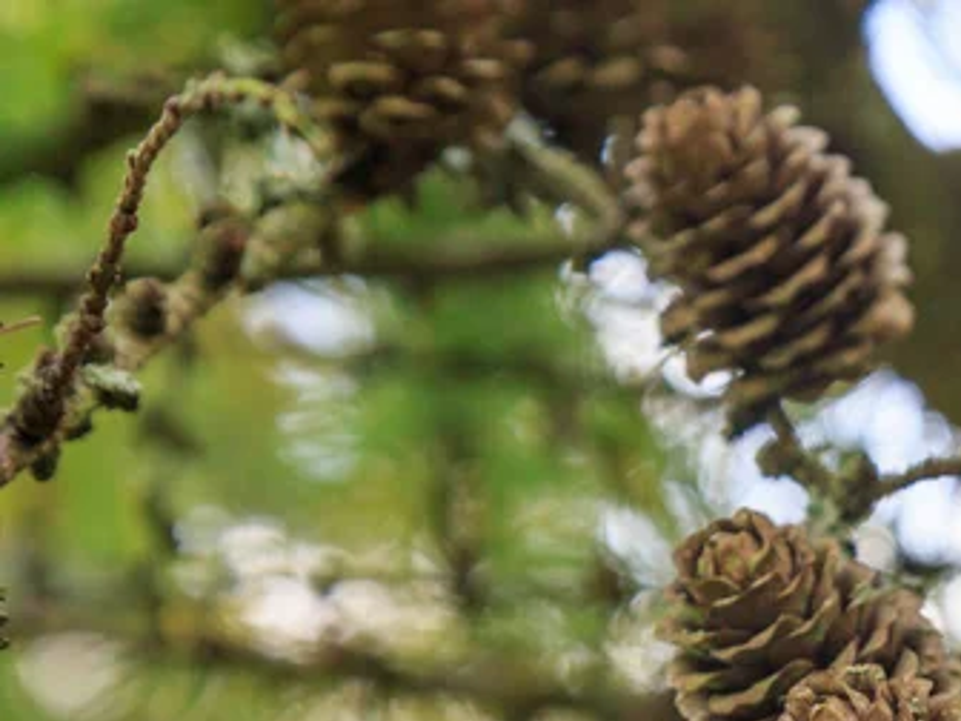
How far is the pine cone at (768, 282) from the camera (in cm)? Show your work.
Endpoints: (691, 88), (833, 392)
True span ≈ 3.3 cm
Span in pixels = √((833 - 691)² + (392 - 88)²) = 336 px
Focal length ≈ 4240 px
Distance from the camera = focal length · true span / span in pixels = 4240 · 3.3 / 336 = 41.6 cm
